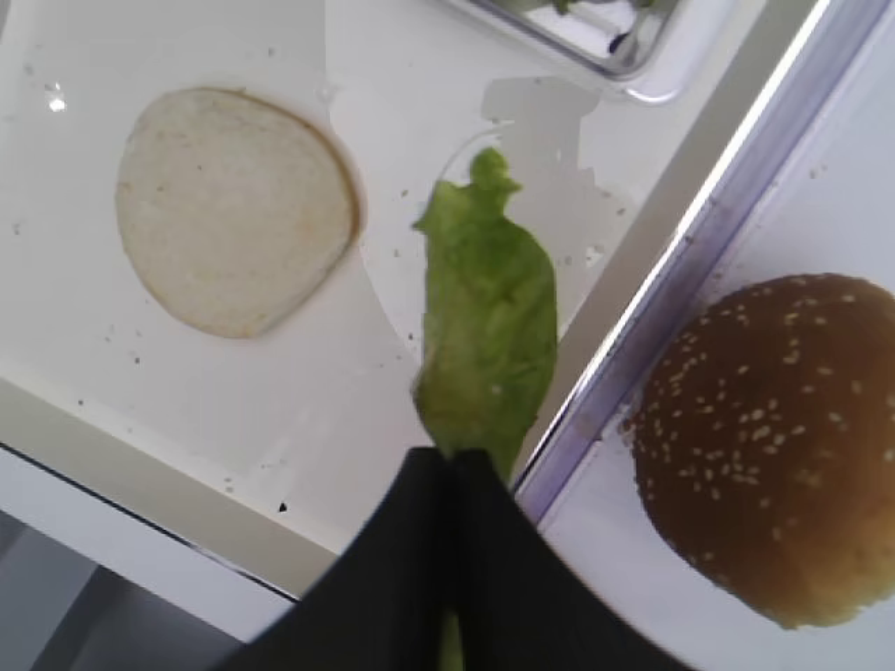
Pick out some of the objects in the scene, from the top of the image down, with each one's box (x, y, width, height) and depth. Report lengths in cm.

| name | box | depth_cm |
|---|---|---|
| white plastic tray | [0, 0, 762, 593] | 28.8 |
| metal tray | [446, 0, 290, 103] | 22.3 |
| white plastic tray | [544, 3, 351, 668] | 23.1 |
| white round flatbread | [116, 89, 242, 249] | 24.7 |
| sesame burger bun | [633, 274, 262, 354] | 16.2 |

